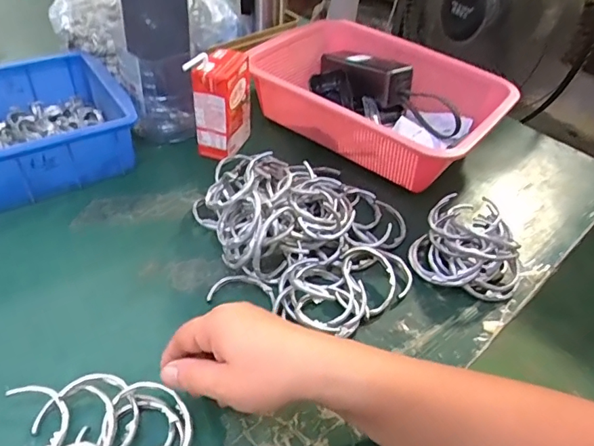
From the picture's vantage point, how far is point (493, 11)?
28.09 inches

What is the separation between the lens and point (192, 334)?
0.318 meters

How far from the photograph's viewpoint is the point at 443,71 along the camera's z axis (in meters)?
0.633

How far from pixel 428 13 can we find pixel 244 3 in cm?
34.9

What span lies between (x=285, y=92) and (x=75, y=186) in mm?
254

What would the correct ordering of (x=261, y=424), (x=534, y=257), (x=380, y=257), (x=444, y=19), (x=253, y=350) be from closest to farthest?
(x=253, y=350) < (x=261, y=424) < (x=380, y=257) < (x=534, y=257) < (x=444, y=19)

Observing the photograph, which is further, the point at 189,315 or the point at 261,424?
the point at 189,315

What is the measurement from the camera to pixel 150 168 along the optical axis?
54.6cm

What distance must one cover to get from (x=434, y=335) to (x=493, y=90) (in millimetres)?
332

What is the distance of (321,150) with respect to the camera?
23.02 inches

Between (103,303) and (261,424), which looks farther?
(103,303)

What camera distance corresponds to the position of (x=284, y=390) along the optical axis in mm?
289

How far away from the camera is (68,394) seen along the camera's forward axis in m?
0.338

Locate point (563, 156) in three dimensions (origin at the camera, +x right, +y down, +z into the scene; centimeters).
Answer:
(34.6, -8.6, 62.1)

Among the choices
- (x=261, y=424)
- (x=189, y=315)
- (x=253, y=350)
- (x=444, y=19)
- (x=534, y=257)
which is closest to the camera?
(x=253, y=350)

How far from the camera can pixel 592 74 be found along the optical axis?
5.678ft

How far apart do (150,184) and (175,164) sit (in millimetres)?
43

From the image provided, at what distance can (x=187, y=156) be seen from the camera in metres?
0.569

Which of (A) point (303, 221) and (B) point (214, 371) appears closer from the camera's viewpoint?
(B) point (214, 371)

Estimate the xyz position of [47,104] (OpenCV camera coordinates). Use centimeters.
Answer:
(-30.4, -14.5, 58.3)

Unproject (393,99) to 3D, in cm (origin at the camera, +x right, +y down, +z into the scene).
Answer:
(12.3, -15.6, 61.0)

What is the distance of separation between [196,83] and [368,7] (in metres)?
1.646

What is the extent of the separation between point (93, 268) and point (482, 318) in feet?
1.161
